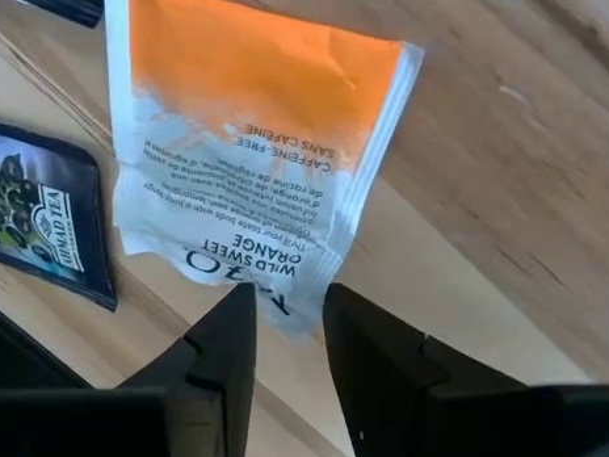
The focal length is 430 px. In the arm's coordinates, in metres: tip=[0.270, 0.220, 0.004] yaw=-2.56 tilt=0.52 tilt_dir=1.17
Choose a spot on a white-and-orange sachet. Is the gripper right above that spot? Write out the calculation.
White-and-orange sachet: pixel (248, 134)
Where the gripper would land: (303, 288)
Gap right in the image ~ -0.018 m
Gap up in the image ~ 0.038 m
Image right, in the arm's axes = (cos(yaw), sin(yaw)) = (cos(-2.56), sin(-2.56)) = (-0.836, -0.549)
Image up, in the arm's axes = (-sin(yaw), cos(yaw)) = (0.549, -0.836)
Move = gap right * image right + gap up * image up = -0.018 * (-0.836, -0.549) + 0.038 * (0.549, -0.836) = (0.036, -0.022) m
Goal = tip + move = (0.270, 0.220) + (0.036, -0.022) = (0.306, 0.198) m
Distance to move = sqrt(0.036**2 + (-0.022)**2) = 0.042 m
Lined up (within 0.02 m)? 0.042 >= 0.02, so no
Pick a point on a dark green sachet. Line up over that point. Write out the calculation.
Dark green sachet: pixel (26, 206)
Where the gripper would land: (303, 288)
Gap right in the image ~ -0.092 m
Gap up in the image ~ 0.003 m
Image right, in the arm's axes = (cos(yaw), sin(yaw)) = (cos(-2.56), sin(-2.56)) = (-0.836, -0.549)
Image up, in the arm's axes = (-sin(yaw), cos(yaw)) = (0.549, -0.836)
Move = gap right * image right + gap up * image up = -0.092 * (-0.836, -0.549) + 0.003 * (0.549, -0.836) = (0.079, 0.048) m
Goal = tip + move = (0.270, 0.220) + (0.079, 0.048) = (0.349, 0.268) m
Distance to move = sqrt(0.079**2 + 0.048**2) = 0.092 m
Already lined up (within 0.02 m)? 0.092 >= 0.02, so no
